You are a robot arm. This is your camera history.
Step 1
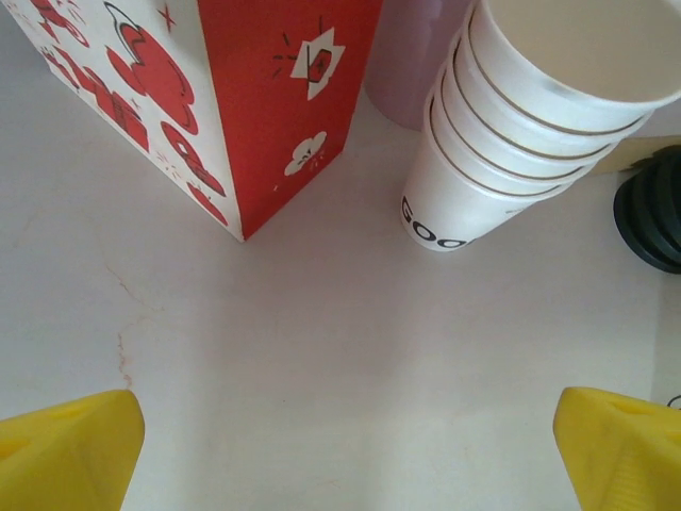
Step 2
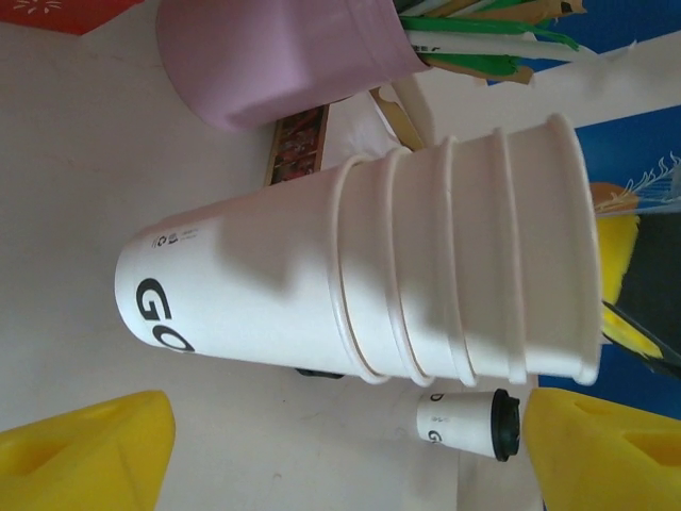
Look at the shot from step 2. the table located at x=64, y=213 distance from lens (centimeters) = 21.1
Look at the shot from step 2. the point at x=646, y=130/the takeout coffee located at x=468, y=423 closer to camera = takeout coffee located at x=468, y=423
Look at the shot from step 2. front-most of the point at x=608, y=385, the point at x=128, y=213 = point at x=128, y=213
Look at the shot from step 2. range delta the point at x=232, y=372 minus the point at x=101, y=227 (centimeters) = 7.1
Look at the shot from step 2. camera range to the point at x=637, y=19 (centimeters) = 49.1
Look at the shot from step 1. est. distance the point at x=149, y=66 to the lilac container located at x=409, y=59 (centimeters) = 18.0
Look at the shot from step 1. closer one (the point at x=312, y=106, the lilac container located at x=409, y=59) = point at x=312, y=106
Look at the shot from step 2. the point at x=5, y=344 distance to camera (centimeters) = 18.5
